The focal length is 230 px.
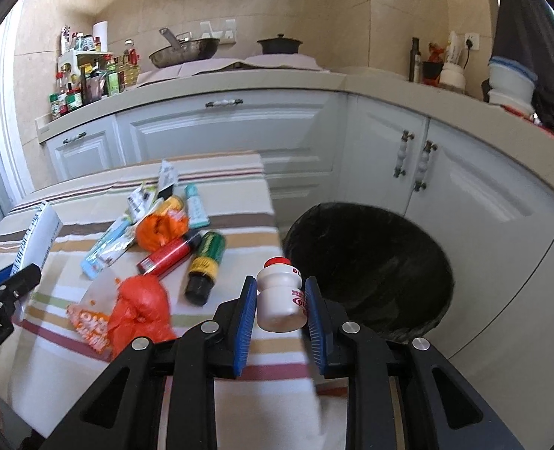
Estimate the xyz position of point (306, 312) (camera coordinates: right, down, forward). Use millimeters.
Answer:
(14, 42, 104)

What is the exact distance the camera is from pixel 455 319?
0.34 meters

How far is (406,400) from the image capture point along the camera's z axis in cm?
4.8

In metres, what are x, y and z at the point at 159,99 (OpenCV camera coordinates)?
(-0.368, -0.390, 0.576)

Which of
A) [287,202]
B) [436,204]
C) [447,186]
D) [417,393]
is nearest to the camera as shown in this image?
[417,393]

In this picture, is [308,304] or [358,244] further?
[358,244]

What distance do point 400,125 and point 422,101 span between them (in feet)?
0.39

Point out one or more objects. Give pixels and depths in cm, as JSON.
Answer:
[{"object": "green bottle", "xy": [205, 266], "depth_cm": 17.4}, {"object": "red cap", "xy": [277, 261], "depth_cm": 12.9}, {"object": "red can", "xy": [168, 255], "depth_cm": 18.8}, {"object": "wok", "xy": [185, 52], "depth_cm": 64.4}, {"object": "black-lined trash bin", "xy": [371, 269], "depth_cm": 43.2}, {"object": "black pot", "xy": [278, 44], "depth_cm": 73.7}]

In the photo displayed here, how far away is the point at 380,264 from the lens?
0.42 metres

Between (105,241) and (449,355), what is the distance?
630 millimetres

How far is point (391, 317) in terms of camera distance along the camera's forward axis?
1.171 feet

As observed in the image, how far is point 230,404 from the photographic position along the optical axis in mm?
106

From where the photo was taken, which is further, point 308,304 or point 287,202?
point 287,202

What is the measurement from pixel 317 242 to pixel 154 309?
329mm

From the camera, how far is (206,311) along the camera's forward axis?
16.3 cm

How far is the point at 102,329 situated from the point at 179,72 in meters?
0.80

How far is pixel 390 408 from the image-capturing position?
0.04m

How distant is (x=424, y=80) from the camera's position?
0.67 meters
